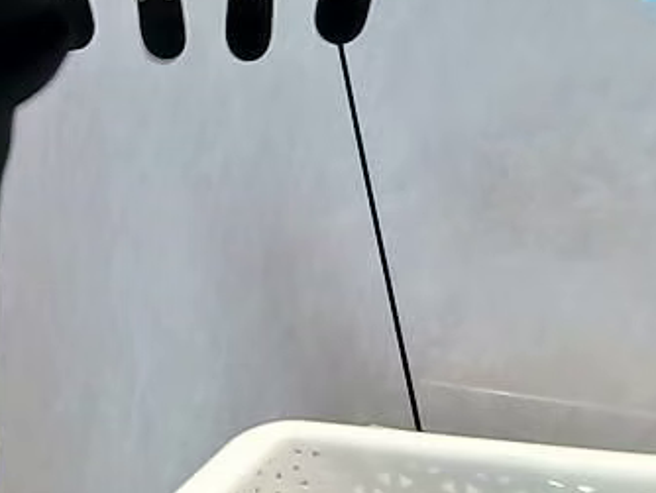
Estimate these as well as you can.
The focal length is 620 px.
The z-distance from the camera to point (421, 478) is 32.8 centimetres.
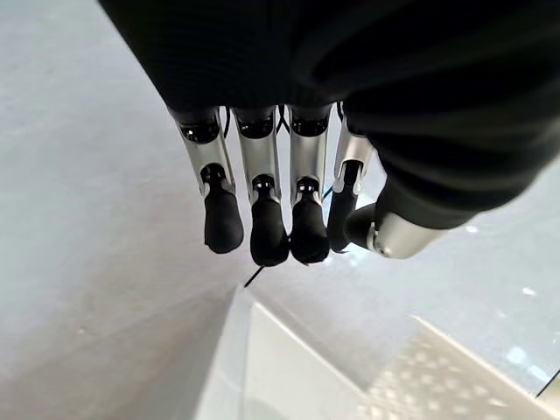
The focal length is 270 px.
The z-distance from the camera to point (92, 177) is 42.8 centimetres.
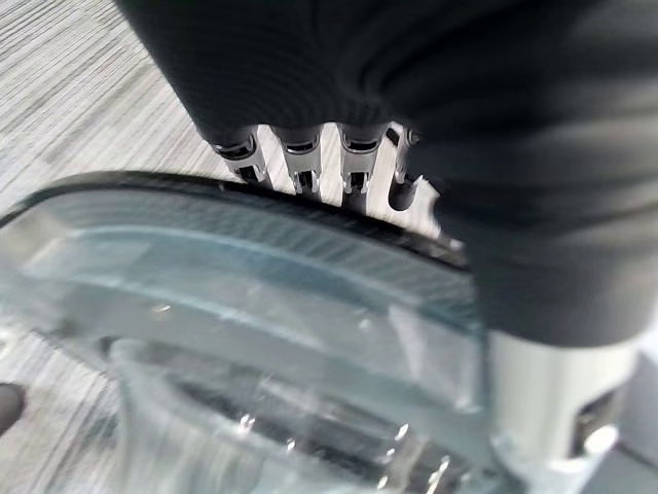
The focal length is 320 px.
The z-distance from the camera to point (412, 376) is 15.0 centimetres.
